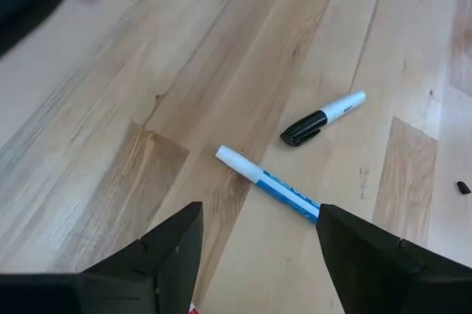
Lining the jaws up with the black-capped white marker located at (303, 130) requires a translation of 4 cm to the right and 1 cm up.
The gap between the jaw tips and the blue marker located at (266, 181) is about 7 cm.
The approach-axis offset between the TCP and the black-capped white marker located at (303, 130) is 10 cm.
